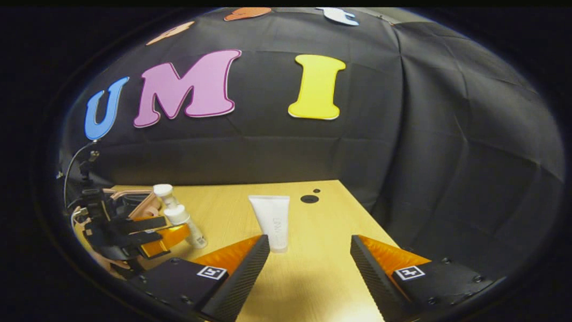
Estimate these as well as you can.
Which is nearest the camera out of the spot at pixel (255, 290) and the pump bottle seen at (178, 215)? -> the spot at pixel (255, 290)
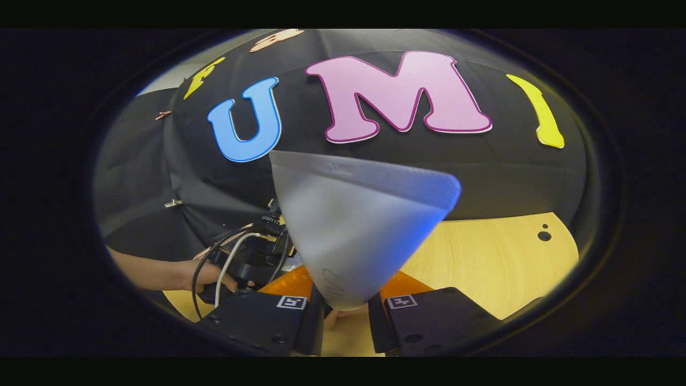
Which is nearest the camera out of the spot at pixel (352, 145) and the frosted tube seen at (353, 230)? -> the frosted tube seen at (353, 230)
